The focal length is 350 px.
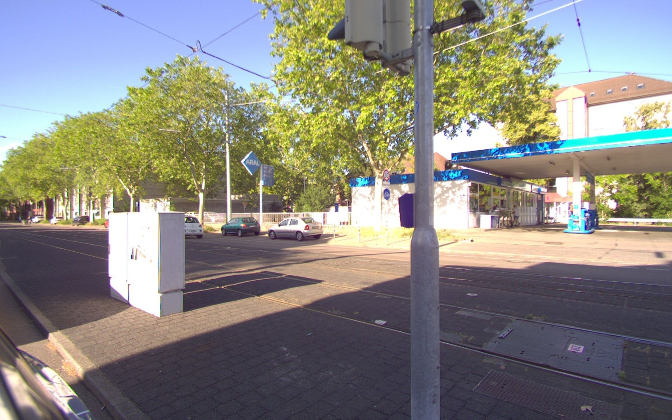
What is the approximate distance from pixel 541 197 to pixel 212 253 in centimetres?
4031

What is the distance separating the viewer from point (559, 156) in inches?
829

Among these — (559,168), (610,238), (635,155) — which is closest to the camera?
(610,238)

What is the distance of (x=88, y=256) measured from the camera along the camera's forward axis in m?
12.2

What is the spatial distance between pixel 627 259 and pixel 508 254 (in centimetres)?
353

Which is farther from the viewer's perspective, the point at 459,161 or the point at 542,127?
the point at 542,127

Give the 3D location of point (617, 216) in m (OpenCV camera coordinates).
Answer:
(35.45, 0.91, 43.09)

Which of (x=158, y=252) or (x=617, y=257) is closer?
(x=158, y=252)

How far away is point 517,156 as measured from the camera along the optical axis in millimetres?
20632

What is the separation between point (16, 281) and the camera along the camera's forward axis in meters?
7.77

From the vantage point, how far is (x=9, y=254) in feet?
43.9

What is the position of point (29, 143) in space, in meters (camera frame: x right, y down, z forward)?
(-51.60, -10.91, 59.79)

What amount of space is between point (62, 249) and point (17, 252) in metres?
1.56

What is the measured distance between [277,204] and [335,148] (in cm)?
3375

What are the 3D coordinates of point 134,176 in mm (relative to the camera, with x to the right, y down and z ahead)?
(-27603, -4475, 49221)

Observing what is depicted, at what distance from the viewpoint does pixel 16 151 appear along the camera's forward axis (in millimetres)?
61168

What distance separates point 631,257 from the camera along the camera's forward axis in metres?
11.6

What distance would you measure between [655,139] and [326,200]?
23823 millimetres

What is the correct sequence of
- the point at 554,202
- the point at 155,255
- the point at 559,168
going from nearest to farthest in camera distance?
the point at 155,255 < the point at 559,168 < the point at 554,202

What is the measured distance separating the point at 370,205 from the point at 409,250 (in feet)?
40.8

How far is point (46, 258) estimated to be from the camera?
1190 centimetres

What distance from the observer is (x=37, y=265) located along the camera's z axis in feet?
33.1
